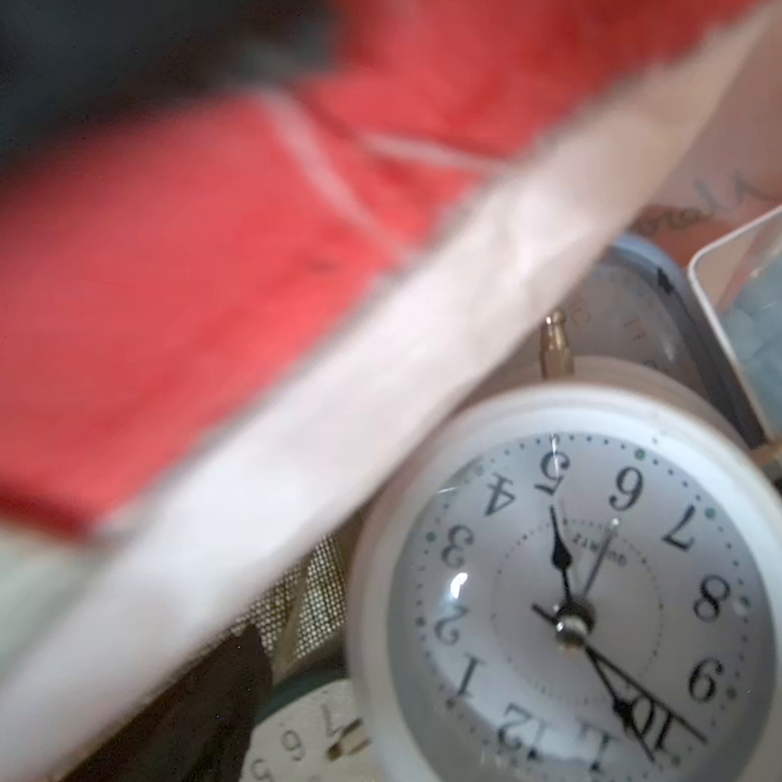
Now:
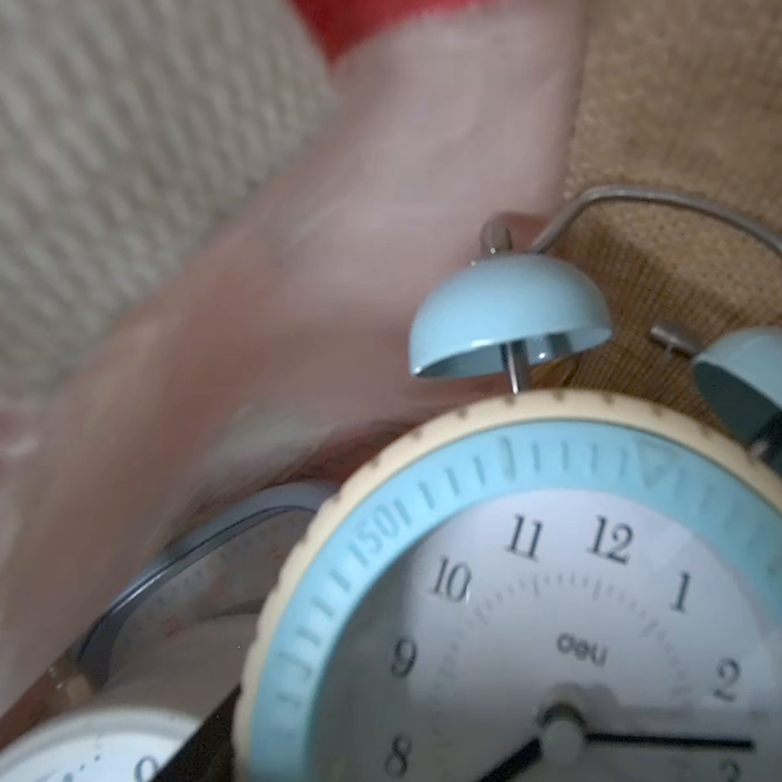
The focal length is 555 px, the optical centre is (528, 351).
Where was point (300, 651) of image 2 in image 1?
moved
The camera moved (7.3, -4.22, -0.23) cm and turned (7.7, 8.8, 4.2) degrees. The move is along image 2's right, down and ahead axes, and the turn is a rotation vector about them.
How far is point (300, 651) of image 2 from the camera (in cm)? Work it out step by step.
In image 1: it moved, so can't triangulate
Estimated depth ≈ 6.5 cm
